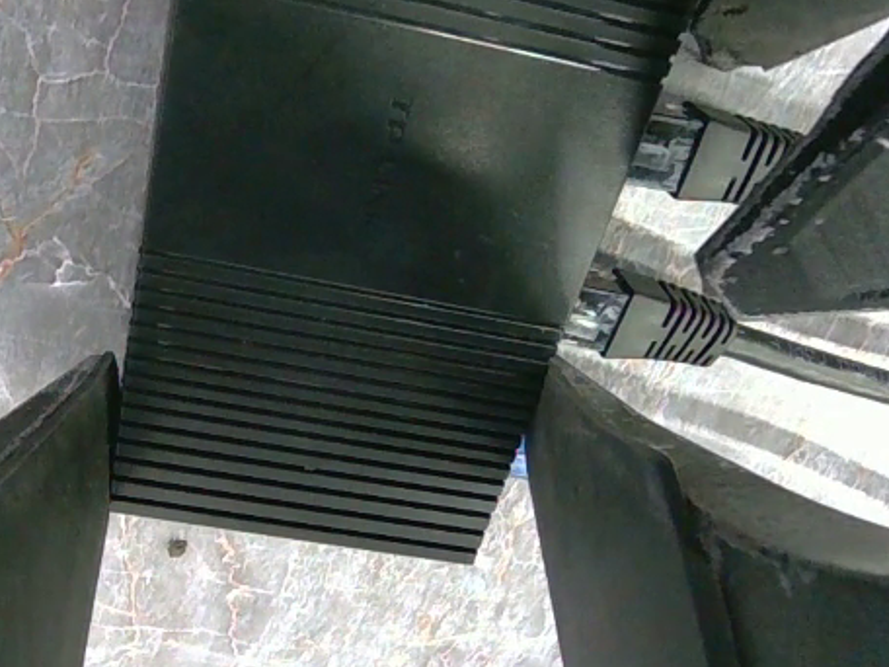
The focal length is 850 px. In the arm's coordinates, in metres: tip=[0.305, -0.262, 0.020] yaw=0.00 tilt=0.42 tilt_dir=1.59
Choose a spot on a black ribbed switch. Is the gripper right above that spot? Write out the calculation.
Black ribbed switch: pixel (375, 186)
Spot straight below the gripper: (325, 368)
Gap right in the image ≈ 0.007 m
Gap up in the image ≈ 0.040 m
Image right, in the arm's axes = (cos(yaw), sin(yaw)) = (cos(0.00), sin(0.00)) = (1.000, 0.000)
Image up, in the arm's axes = (-sin(yaw), cos(yaw)) = (0.000, 1.000)
Move = gap right × image right + gap up × image up = 0.007 × (1.000, 0.000) + 0.040 × (0.000, 1.000) = (0.007, 0.040) m
Goal = tip + move = (0.305, -0.262) + (0.007, 0.040) = (0.312, -0.222) m
Length of the move = √(0.007² + 0.040²) = 0.041 m
Lined up (within 0.02 m)? 0.041 ≥ 0.02, so no
